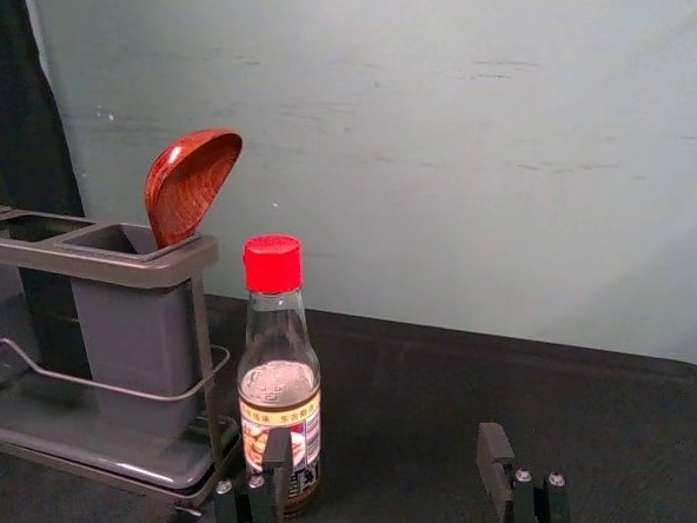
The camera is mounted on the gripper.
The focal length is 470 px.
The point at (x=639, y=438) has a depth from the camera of 14 inches.
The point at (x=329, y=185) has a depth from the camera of 32 inches.
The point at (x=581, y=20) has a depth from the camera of 25 inches.
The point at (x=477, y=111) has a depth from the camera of 28 inches.
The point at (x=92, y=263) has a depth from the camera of 9 inches.
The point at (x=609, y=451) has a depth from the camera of 14 inches.
